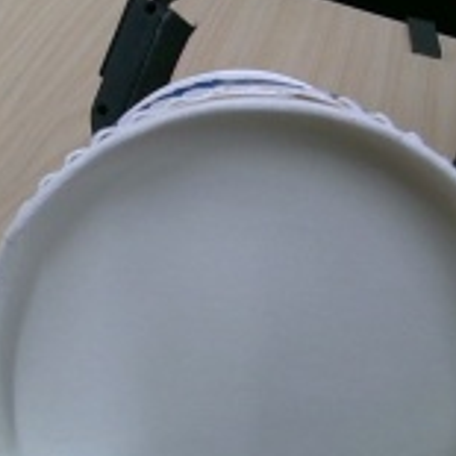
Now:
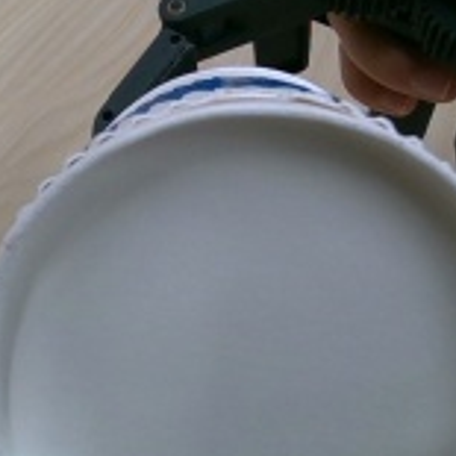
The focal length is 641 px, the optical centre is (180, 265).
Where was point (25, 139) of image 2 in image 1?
[40, 151]
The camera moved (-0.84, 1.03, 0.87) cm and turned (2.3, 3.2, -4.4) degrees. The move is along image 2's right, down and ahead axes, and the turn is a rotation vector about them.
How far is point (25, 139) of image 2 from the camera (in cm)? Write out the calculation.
Match in image 1: (40, 151)
Lens distortion: small
With the camera's turn undone = (40, 151) rotated by (-2.3, -3.2, 4.4) degrees = (11, 164)
Parallax in y = 164 - 139 = 25 px
Pixels from centre = 164 - 265 = -101 px
Depth = (focal length × move down - pixels from centre × move ahead) / parallax = (641 × 1.03 - (-101) × 0.87) / 25 = (660.23 - (-87.87)) / 25 = 748.1 / 25 = 29.9 cm
